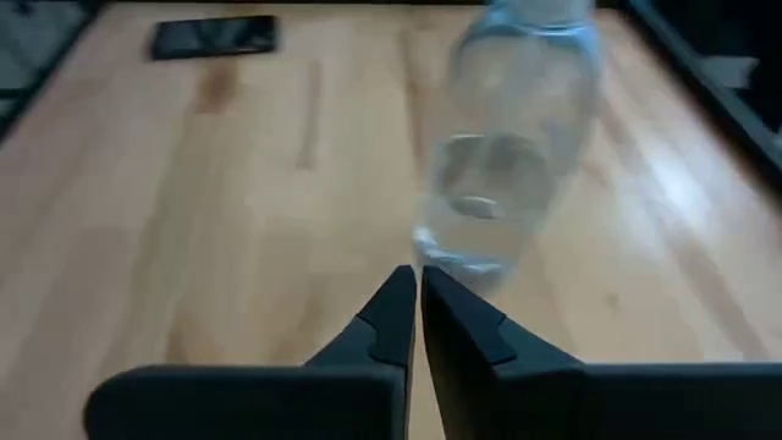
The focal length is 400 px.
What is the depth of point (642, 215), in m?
0.343
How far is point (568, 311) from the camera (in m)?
0.289
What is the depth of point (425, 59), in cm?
47.3
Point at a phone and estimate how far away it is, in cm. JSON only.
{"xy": [213, 37], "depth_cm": 48.1}
